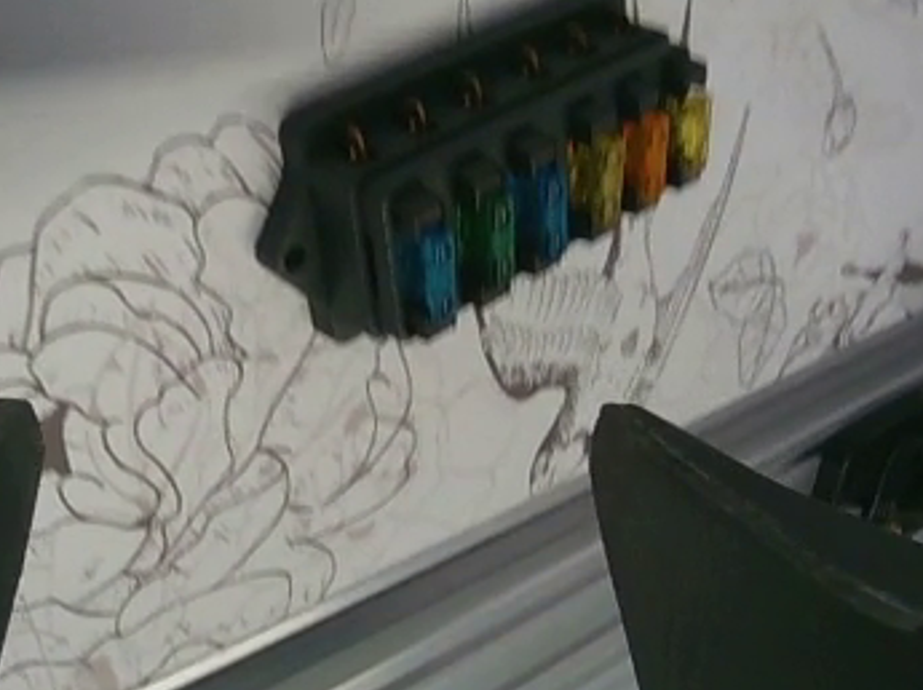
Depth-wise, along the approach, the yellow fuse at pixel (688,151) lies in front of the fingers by 9.2 cm.
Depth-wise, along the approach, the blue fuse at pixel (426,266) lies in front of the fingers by 4.6 cm.
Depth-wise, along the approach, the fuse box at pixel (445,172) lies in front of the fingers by 6.1 cm.
